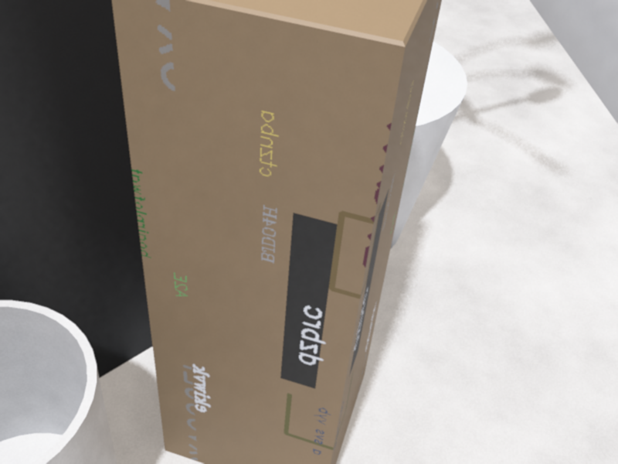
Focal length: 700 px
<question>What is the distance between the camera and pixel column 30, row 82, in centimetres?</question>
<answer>22.5</answer>
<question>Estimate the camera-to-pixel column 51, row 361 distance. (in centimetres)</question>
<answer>26.8</answer>
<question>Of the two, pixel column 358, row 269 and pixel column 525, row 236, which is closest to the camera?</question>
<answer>pixel column 358, row 269</answer>
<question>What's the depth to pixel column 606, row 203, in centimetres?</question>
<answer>46.2</answer>
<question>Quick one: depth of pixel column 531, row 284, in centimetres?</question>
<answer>40.1</answer>
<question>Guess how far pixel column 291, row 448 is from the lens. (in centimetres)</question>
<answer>27.3</answer>
